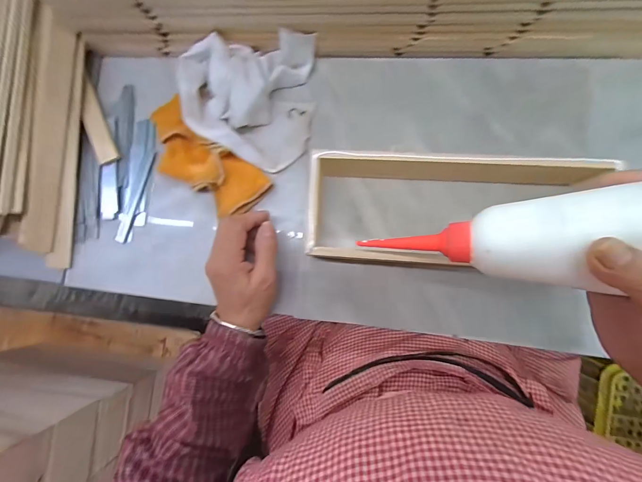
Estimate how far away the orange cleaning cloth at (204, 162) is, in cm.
34.4
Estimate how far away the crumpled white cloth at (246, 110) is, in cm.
33.3
